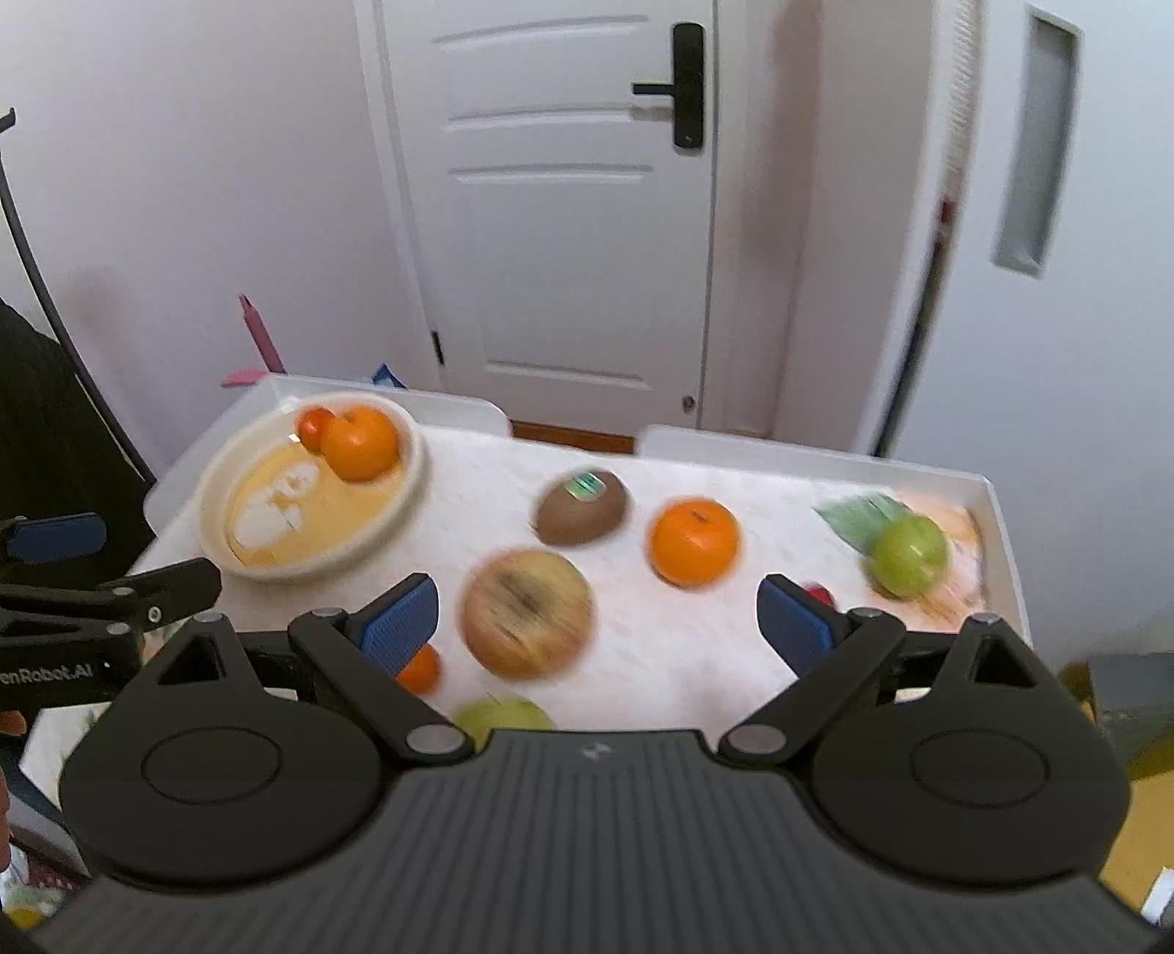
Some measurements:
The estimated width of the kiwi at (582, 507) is 0.046 m.
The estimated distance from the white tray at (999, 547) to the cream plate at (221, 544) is 0.557 m.
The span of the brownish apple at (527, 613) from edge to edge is 0.070 m.
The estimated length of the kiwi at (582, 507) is 0.064 m.
